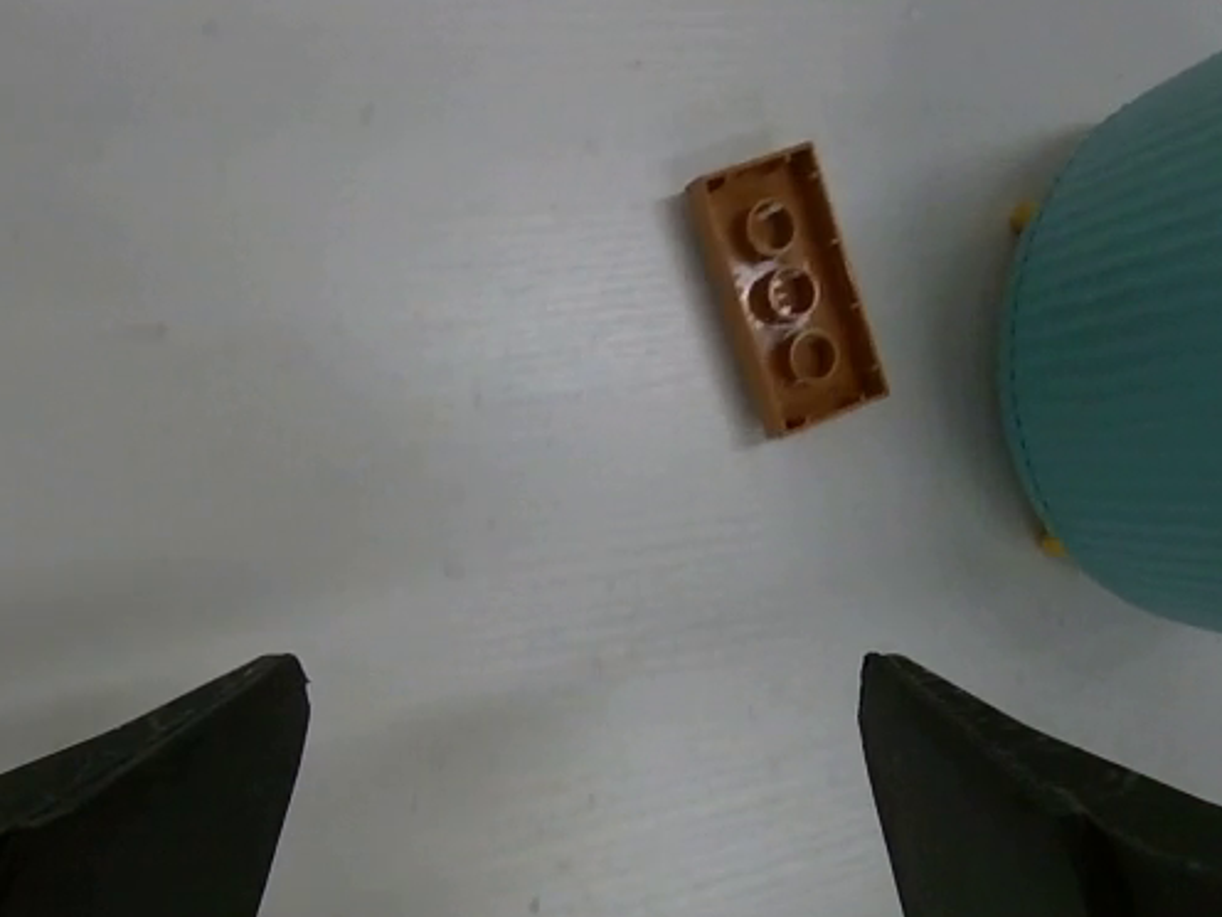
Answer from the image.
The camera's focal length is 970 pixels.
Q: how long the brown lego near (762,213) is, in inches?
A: Around 2.5 inches
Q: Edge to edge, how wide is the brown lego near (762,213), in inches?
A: Around 1.3 inches
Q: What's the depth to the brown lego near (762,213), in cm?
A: Around 23.1 centimetres
